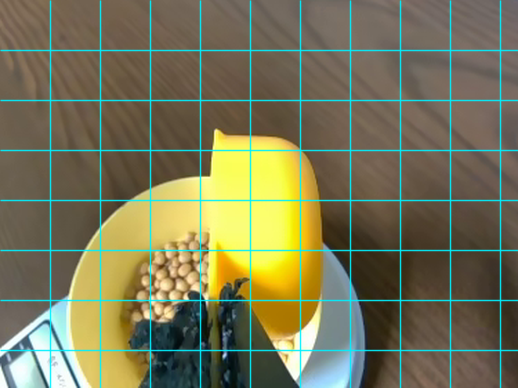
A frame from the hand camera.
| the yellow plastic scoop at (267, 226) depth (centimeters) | 11.7 |
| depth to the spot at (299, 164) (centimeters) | 12.9 |
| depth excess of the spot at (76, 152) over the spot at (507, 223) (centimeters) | 6.8 |
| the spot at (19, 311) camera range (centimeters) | 29.8 |
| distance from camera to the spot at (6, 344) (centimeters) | 27.0 |
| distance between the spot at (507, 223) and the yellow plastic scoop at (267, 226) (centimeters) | 22.5 |
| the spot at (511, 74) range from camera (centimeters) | 34.0 |
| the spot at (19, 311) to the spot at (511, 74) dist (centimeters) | 38.6 |
